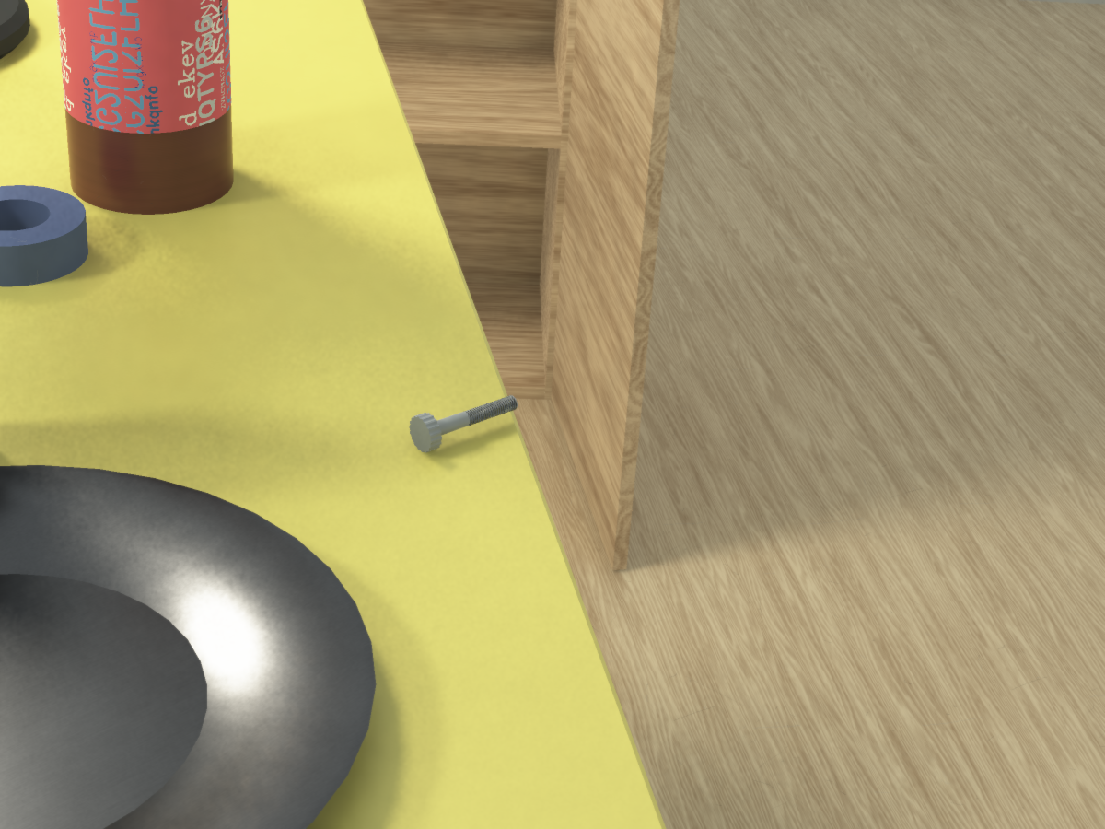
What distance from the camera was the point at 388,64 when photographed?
7.222 ft

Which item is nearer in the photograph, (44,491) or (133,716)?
(133,716)

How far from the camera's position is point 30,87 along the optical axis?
1018 mm

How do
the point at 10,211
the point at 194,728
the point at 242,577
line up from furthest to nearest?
the point at 10,211 → the point at 242,577 → the point at 194,728

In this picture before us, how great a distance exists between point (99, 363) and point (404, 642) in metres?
0.217

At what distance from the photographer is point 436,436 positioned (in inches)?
28.57

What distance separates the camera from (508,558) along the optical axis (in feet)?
2.218

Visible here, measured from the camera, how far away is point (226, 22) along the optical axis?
88.2 centimetres

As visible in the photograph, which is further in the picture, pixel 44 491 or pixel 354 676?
pixel 44 491

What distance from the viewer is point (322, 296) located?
0.836m

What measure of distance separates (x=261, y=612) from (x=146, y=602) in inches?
1.61

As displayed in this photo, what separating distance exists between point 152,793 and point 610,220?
53.24 inches

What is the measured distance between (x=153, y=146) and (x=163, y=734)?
0.373 m

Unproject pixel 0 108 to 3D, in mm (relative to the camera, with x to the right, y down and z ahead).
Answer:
(-281, -156, 991)

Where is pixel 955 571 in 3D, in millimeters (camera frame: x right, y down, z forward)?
(407, 159, 1969)

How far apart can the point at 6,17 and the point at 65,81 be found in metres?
0.198

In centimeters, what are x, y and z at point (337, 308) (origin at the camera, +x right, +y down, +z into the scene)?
(-9.1, -4.5, 82.7)

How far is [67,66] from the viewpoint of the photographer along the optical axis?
2.870 feet

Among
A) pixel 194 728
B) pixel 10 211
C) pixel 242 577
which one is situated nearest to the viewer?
pixel 194 728

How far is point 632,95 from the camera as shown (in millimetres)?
1759

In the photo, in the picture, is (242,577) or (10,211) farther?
(10,211)

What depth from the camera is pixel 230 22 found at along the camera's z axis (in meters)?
1.118

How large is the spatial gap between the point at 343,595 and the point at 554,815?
109 millimetres
